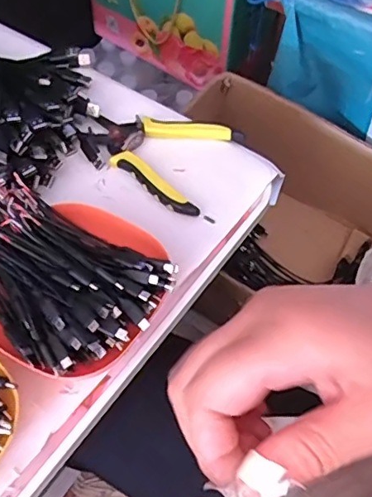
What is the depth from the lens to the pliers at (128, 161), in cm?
52.9
